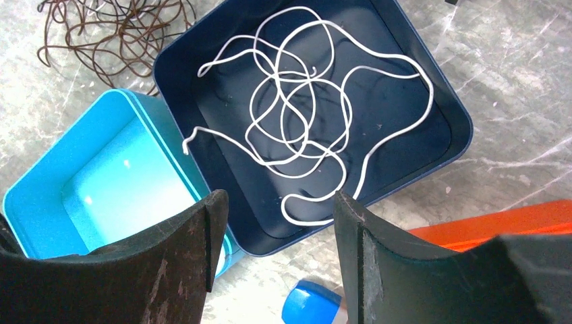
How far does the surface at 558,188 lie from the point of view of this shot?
Depth: 0.217 m.
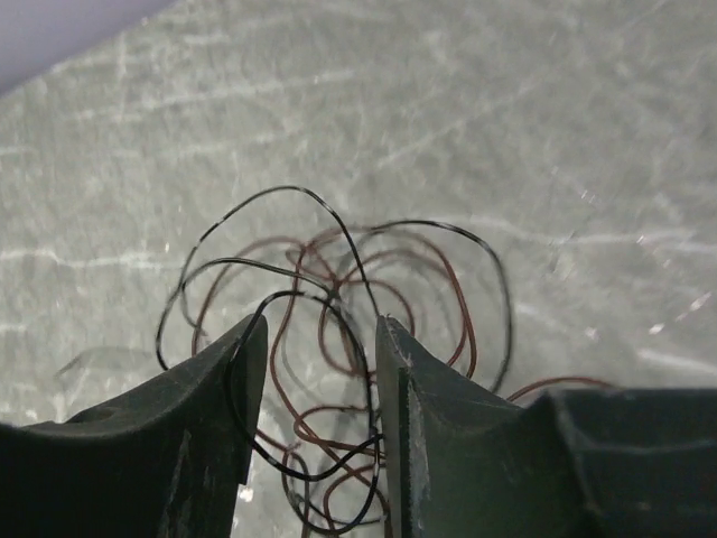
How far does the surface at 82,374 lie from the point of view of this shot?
Depth: 0.228 m.
